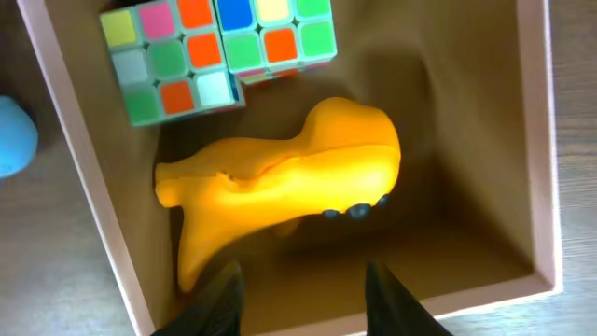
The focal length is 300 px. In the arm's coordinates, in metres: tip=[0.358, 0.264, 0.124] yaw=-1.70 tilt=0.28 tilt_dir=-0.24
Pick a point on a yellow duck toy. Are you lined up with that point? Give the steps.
Yellow duck toy: pixel (252, 183)
Spot straight below the gripper: (292, 212)
Offset right in the image ~ -0.020 m
Offset up in the image ~ 0.018 m
Image right, in the arm's axes = (cos(yaw), sin(yaw)) = (cos(-1.70), sin(-1.70)) = (-0.129, -0.992)
Image up, in the arm's axes = (-sin(yaw), cos(yaw)) = (0.992, -0.129)
Move = offset right * image right + offset up * image up = -0.020 * (-0.129, -0.992) + 0.018 * (0.992, -0.129) = (0.020, 0.018) m
New position = tip + move = (0.358, 0.264) + (0.020, 0.018) = (0.378, 0.282) m
Distance to move = sqrt(0.020**2 + 0.018**2) = 0.027 m
Lined up (within 0.02 m)? 0.027 >= 0.02, so no
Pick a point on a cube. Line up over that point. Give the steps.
Cube: pixel (201, 45)
Spot straight below the gripper: (292, 212)
Offset right in the image ~ -0.046 m
Offset up in the image ~ 0.087 m
Image right, in the arm's axes = (cos(yaw), sin(yaw)) = (cos(-1.70), sin(-1.70)) = (-0.129, -0.992)
Image up, in the arm's axes = (-sin(yaw), cos(yaw)) = (0.992, -0.129)
Move = offset right * image right + offset up * image up = -0.046 * (-0.129, -0.992) + 0.087 * (0.992, -0.129) = (0.092, 0.034) m
New position = tip + move = (0.358, 0.264) + (0.092, 0.034) = (0.450, 0.298) m
Distance to move = sqrt(0.092**2 + 0.034**2) = 0.098 m
Lined up already (within 0.02 m)? 0.098 >= 0.02, so no
